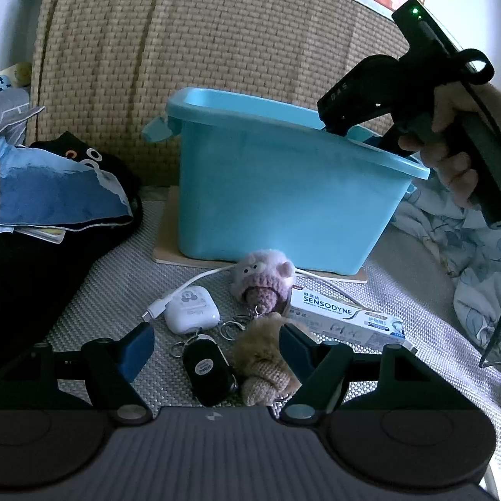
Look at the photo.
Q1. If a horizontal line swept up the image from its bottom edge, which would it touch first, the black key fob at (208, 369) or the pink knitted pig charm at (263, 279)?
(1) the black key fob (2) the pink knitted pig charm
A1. (1) the black key fob

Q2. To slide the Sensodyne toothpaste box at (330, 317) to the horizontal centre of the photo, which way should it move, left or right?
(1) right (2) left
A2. (2) left

